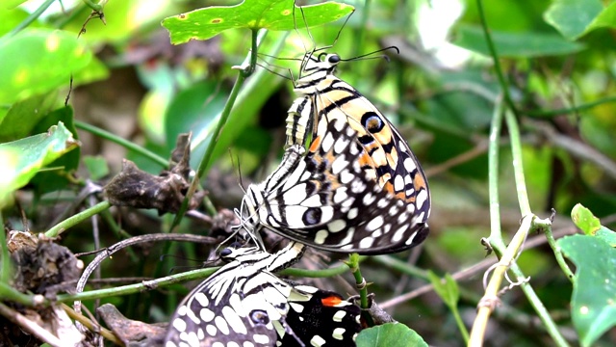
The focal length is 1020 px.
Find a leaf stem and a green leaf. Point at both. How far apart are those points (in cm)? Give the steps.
Leaf stem: at (221, 122), depth ~ 24.1 cm
Green leaf: at (516, 43), depth ~ 34.7 cm
Difference across the image ~ 9.7 cm
Depth difference = 34.7 - 24.1 = 10.6 cm
Straight-line distance = sqrt(difference across the image**2 + depth difference**2) = sqrt(9.7**2 + 10.6**2) = 14.4 cm
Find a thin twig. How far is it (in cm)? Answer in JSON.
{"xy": [472, 270], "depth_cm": 30.5}
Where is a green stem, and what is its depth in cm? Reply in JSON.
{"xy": [138, 285], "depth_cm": 22.8}
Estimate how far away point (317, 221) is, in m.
0.245
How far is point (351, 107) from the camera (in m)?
0.259
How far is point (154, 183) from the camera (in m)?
0.251
